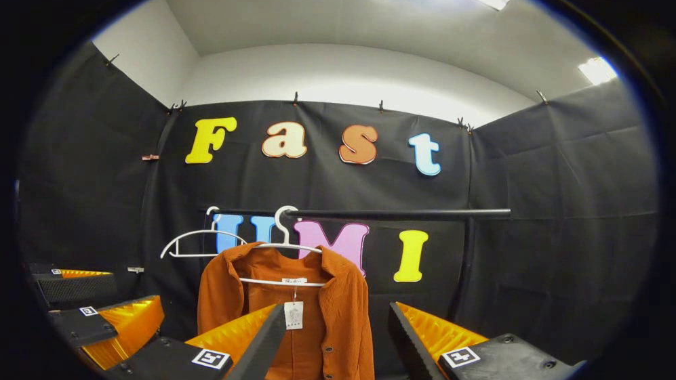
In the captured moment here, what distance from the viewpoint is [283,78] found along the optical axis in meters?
1.380

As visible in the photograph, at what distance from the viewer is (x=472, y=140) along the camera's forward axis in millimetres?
1271

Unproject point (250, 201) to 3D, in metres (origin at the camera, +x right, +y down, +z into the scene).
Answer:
(-0.414, 0.056, 0.968)

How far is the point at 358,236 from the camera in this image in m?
1.004

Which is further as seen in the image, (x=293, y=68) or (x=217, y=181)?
(x=293, y=68)

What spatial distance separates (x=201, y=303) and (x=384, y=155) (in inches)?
42.57

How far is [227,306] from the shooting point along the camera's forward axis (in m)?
0.373

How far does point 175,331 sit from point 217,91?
1808 millimetres

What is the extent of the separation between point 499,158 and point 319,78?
1387 mm

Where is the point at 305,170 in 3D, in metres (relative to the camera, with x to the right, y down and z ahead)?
(-0.158, -0.111, 1.050)

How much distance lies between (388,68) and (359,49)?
37.6 cm

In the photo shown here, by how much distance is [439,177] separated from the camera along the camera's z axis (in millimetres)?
1152

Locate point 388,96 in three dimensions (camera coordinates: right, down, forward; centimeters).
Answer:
(38.0, -81.8, 149.1)

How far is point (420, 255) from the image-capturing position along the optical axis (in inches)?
40.25

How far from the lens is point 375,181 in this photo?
3.560 feet

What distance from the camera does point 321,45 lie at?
1586 millimetres

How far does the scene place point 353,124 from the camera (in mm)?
1165

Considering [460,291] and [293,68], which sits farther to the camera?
[293,68]

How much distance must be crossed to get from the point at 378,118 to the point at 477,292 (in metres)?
1.270

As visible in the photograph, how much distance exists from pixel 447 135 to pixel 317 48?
140.7cm
